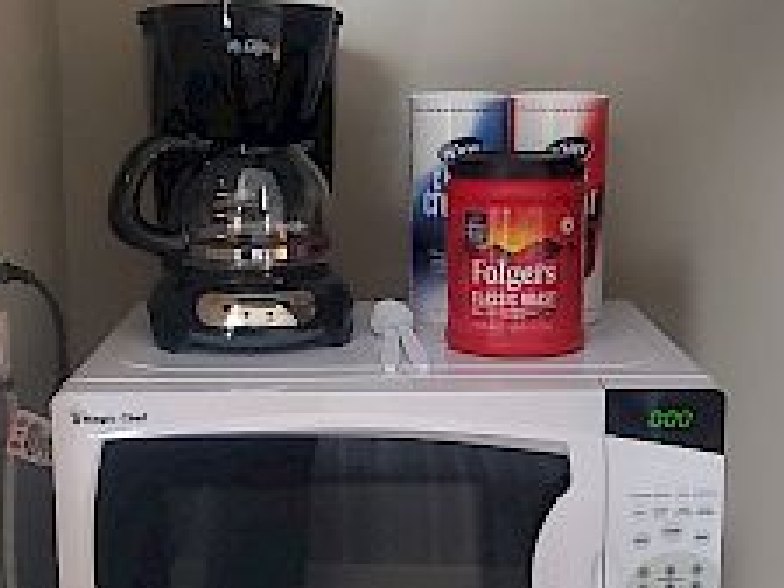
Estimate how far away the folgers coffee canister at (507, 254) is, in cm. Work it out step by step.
Opposite edges: (515, 150), (515, 359)
Actual size ≈ 15.1 cm
Apparent size = 359 - 150 = 209 px
Focal length ≈ 1370 px
Distance from the camera = focal length * actual size / apparent size = 1370 * 15.1 / 209 = 99.0 cm
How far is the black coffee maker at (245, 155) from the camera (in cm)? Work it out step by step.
Opposite edges: (229, 0), (229, 353)
Actual size ≈ 27.2 cm
Apparent size = 353 - 0 = 353 px
Distance from the camera = focal length * actual size / apparent size = 1370 * 27.2 / 353 = 105.6 cm
